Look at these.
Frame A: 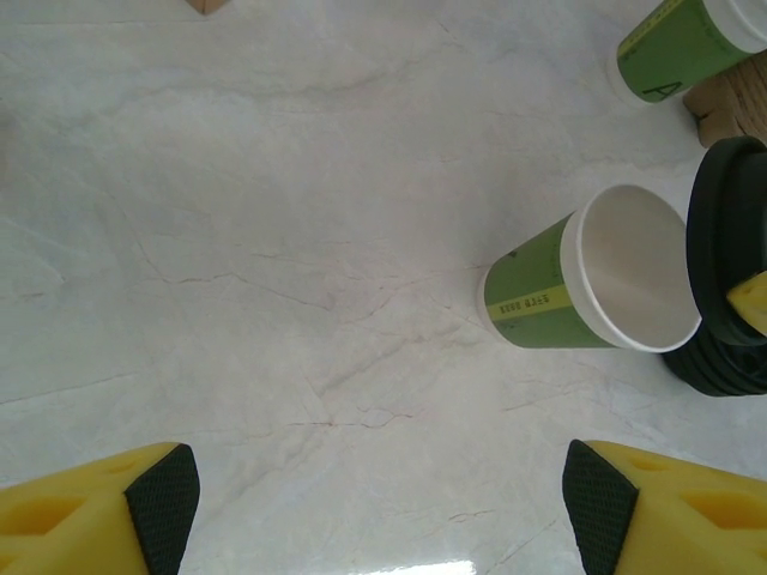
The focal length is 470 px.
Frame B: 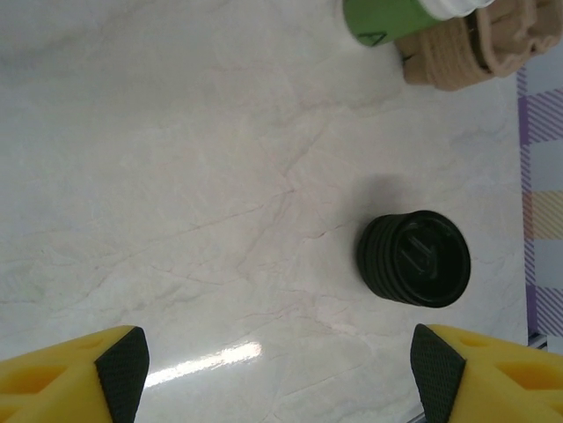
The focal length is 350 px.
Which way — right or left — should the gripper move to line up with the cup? right
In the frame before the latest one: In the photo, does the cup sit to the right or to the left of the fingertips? right
